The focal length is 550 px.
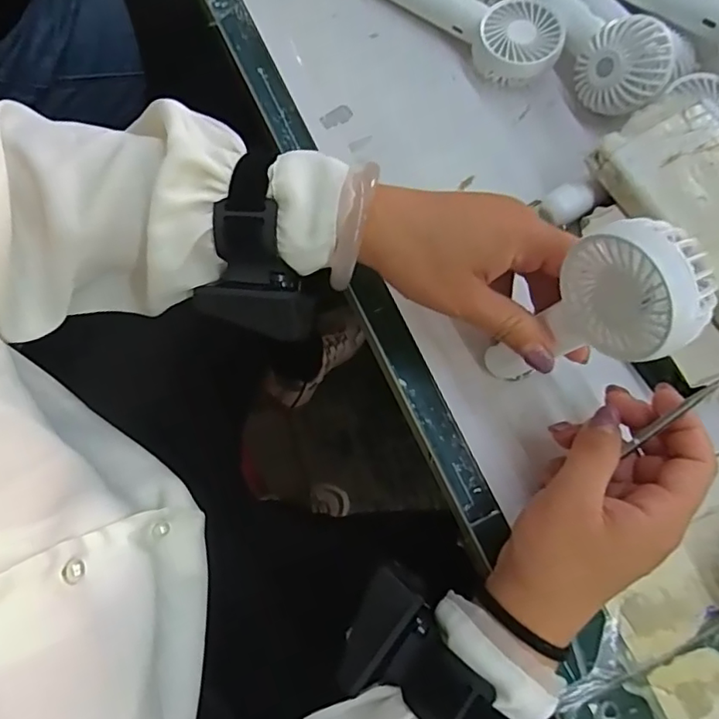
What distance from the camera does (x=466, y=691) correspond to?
27.6 centimetres

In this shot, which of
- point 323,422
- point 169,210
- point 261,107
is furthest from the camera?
point 323,422

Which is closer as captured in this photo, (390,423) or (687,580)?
(687,580)

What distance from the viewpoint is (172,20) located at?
618 millimetres

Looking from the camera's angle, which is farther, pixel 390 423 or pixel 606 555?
pixel 390 423

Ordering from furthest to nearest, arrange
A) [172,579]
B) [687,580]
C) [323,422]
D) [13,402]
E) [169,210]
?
1. [323,422]
2. [687,580]
3. [172,579]
4. [169,210]
5. [13,402]

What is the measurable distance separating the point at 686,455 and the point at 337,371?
0.817 meters

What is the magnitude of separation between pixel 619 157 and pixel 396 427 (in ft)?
2.511

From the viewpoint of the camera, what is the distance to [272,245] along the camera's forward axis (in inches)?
11.50

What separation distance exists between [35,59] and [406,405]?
1.776ft

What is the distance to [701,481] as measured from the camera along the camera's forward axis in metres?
0.292

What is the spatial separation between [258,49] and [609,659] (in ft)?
1.501

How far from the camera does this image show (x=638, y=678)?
33.1 centimetres

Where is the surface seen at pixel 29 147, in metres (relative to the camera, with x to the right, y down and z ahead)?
(-0.177, -0.114, 0.272)

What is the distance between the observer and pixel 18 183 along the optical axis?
0.861 feet

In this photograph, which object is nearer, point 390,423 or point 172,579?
point 172,579

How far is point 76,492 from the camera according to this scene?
24.1 cm

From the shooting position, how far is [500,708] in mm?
273

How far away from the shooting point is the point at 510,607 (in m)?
0.290

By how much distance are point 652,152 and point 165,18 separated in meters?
0.556

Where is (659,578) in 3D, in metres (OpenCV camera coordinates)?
(0.168, 0.125, 0.347)

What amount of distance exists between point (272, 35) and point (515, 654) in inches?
16.96

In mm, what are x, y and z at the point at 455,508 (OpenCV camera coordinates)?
(55, 90, 348)
